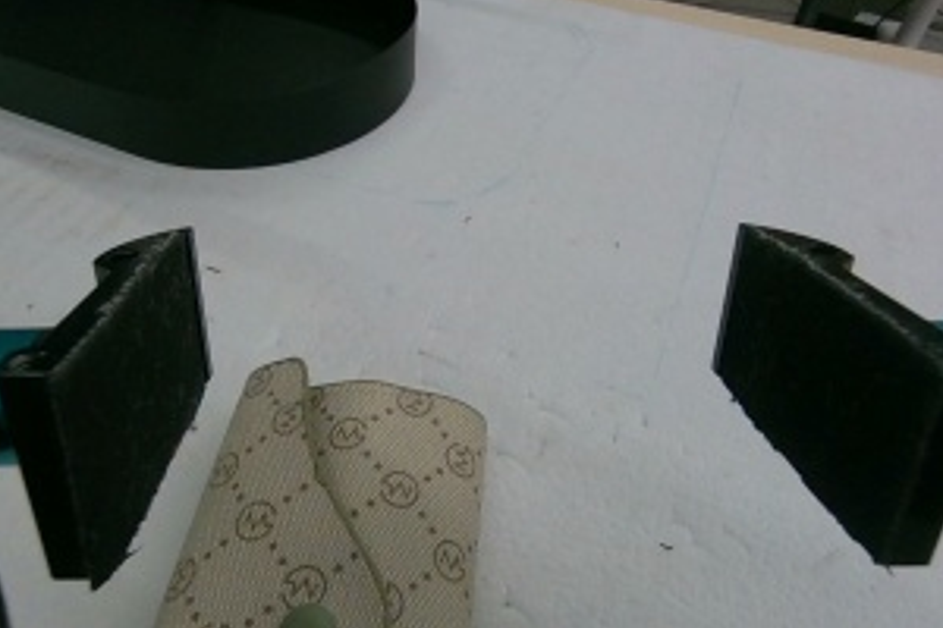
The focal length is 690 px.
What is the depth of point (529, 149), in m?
0.28
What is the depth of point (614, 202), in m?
0.25
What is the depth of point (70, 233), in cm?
23.9
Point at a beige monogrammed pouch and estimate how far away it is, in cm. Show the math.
Pixel: (337, 516)
Opposite edges: (195, 519), (477, 540)
Size in pixels = sqrt((477 - 195)**2 + (540 - 519)**2) = 283 px
Physical size ~ 6.0 cm
Distance from the camera = focal length * physical size / size in pixels = 690 * 6.0 / 283 = 14.6 cm
